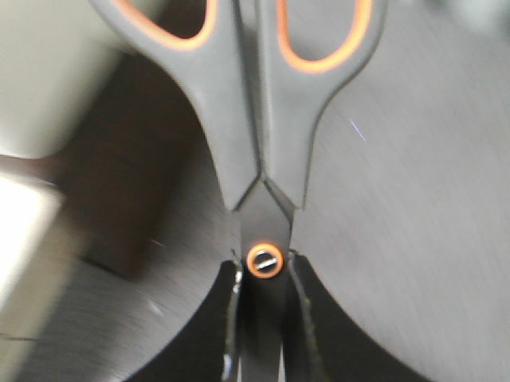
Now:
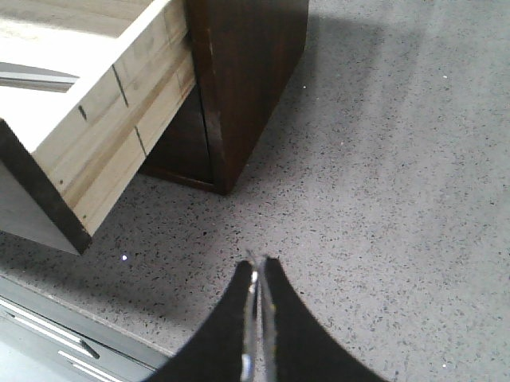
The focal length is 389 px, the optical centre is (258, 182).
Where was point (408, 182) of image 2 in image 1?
hidden
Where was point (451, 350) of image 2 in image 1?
out of view
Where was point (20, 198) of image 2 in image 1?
out of view
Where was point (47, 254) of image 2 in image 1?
out of view
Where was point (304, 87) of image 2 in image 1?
hidden
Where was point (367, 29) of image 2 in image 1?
hidden
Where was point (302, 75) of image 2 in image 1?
hidden
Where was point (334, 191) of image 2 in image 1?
hidden
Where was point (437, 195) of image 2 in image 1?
hidden
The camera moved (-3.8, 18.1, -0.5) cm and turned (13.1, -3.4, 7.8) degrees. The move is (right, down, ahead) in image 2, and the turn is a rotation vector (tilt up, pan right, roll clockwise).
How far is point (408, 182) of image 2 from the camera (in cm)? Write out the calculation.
In image 1: hidden, so can't triangulate
Depth ≈ 34.4 cm
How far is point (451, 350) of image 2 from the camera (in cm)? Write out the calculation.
In image 1: out of view, so can't triangulate
Depth ≈ 25.2 cm
